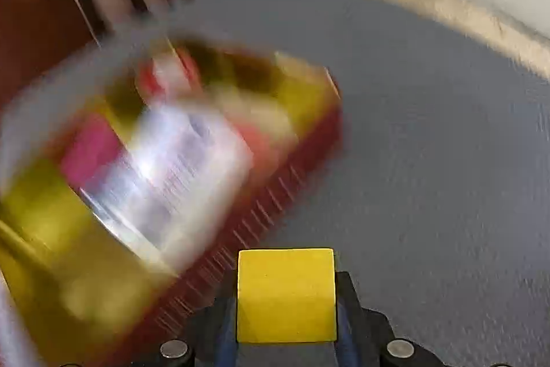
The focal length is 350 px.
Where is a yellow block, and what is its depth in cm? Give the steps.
Pixel: (286, 289)
Edges: (237, 297), (334, 295)
Size in the image = √((334 − 237)² + (297 − 295)²) = 97 px
Physical size ≈ 2.9 cm
Depth = focal length × physical size / size in the image = 350 × 2.9 / 97 = 10.5 cm
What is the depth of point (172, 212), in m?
0.180
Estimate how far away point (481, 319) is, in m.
0.155
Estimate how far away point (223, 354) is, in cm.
7.9
